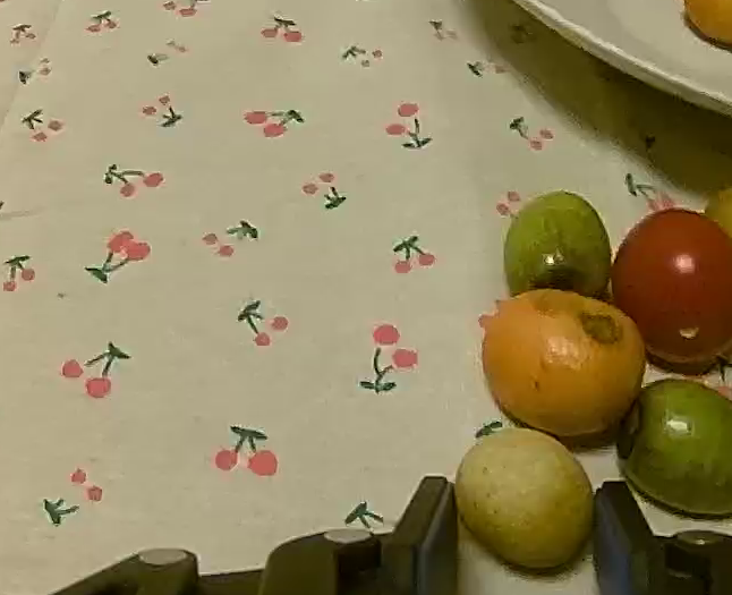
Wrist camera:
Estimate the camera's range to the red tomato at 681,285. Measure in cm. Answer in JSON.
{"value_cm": 19}
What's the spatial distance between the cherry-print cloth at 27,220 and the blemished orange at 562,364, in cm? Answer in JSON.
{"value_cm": 15}
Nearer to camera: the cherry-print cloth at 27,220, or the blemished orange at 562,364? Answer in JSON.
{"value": "blemished orange"}
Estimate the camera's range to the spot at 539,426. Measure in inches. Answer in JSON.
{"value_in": 7}
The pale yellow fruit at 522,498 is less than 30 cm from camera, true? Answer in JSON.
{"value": true}
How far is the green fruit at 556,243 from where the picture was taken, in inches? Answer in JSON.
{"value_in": 8}
